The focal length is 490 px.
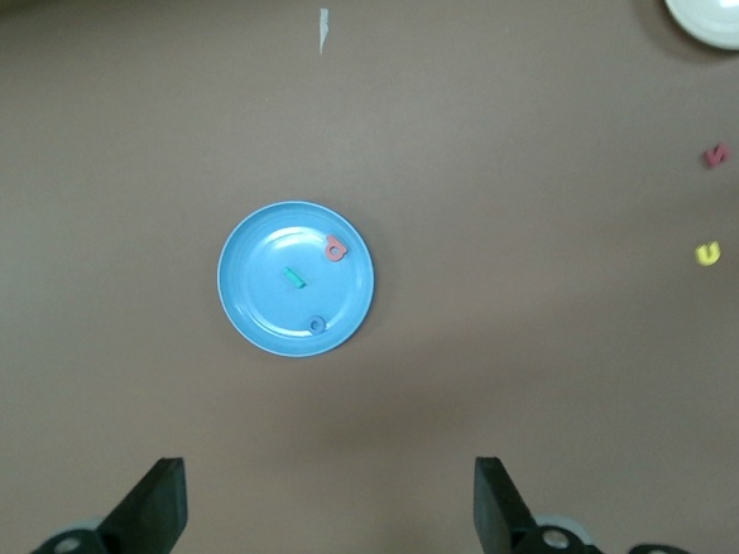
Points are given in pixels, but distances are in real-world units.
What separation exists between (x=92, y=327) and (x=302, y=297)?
28.9 centimetres

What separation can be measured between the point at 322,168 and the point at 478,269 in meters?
0.238

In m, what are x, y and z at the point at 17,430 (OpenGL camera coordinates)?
(-0.490, -0.214, -0.665)

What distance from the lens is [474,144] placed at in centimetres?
62.1

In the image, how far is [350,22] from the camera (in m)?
0.607

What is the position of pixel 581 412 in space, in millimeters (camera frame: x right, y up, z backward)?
(283, -180, -651)

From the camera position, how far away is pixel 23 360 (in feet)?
2.150

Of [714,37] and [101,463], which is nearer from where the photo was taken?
[714,37]

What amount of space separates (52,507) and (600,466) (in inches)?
30.06

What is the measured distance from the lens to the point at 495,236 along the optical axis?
2.075 ft

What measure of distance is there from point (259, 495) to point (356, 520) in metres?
0.139

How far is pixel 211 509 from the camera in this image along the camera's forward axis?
671 mm

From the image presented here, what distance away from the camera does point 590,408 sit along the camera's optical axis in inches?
25.61

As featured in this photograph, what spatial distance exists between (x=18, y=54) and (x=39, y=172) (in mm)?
148

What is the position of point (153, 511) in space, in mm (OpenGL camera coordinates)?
(-56, -61, -125)

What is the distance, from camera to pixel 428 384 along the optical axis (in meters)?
0.650

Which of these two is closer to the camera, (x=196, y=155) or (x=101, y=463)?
(x=196, y=155)

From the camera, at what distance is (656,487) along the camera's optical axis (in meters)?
0.660

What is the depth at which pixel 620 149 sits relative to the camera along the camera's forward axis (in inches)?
24.37

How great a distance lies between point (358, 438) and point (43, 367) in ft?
1.445
